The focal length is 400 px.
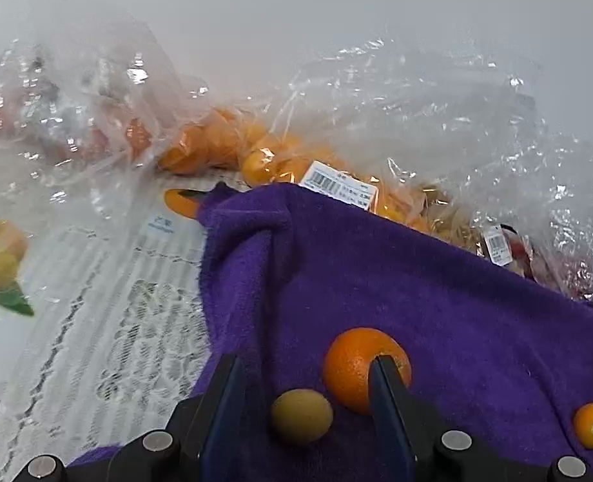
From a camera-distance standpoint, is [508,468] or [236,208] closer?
[508,468]

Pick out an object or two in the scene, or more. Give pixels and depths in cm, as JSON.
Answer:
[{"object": "purple towel", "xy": [442, 308], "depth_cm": 27.0}, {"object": "small greenish-yellow fruit", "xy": [301, 417], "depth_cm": 14.3}, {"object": "orange", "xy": [358, 366], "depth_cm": 16.2}]

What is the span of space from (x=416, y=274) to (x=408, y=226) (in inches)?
1.73

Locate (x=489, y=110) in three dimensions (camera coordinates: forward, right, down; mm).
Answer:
(360, 197, -137)

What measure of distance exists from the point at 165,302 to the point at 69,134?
13.0cm

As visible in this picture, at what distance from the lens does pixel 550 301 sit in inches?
11.42

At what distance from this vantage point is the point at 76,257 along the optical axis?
195 millimetres

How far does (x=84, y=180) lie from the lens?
0.226 m

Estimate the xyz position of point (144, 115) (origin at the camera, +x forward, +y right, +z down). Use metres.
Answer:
(0.245, -0.103, -0.085)

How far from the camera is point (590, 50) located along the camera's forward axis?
34.3 centimetres

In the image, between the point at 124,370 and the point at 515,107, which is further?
the point at 515,107

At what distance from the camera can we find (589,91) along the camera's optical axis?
1.220ft

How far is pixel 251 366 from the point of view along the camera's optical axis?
0.145 m

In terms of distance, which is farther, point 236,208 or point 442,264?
point 442,264

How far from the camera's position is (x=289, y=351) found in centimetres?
19.3

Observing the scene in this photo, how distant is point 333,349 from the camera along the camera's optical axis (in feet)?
0.571

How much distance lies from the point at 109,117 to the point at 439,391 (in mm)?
261

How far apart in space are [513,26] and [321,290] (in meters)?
0.359
